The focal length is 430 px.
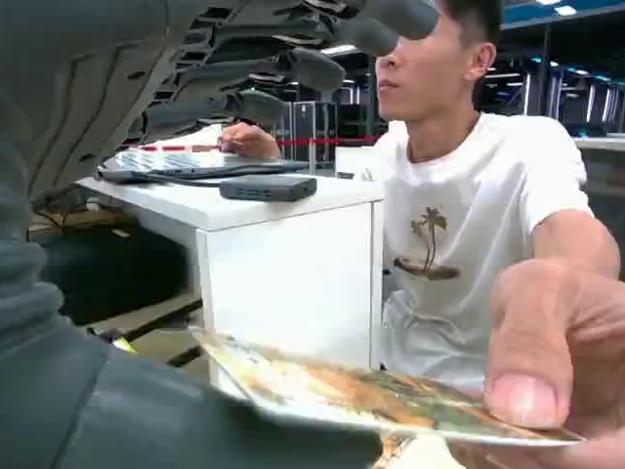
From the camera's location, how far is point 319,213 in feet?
1.19

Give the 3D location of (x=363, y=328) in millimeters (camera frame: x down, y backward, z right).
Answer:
(94, -420, 52)

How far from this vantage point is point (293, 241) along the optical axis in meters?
0.35

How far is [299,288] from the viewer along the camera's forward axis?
1.167 feet

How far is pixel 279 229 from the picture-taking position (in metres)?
0.34

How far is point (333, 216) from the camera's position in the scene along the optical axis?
1.221 feet

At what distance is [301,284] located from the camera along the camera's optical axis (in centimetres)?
35.6

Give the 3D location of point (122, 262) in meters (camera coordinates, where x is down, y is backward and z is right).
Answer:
(0.043, -0.669, -0.293)

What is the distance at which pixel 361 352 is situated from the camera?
0.42 metres

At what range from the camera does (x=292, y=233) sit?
0.34 meters

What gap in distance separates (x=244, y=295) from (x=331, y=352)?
0.12 metres

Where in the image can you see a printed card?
(359, 391)

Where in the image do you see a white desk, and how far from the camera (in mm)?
(289,255), 344 mm
